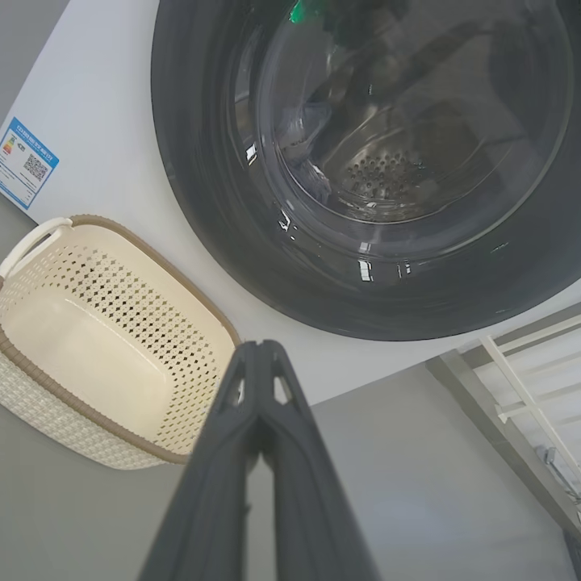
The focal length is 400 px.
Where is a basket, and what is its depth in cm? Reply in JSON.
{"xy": [103, 341], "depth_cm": 53.2}
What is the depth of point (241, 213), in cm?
41.8
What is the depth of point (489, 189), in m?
0.391
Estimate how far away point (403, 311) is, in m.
0.447
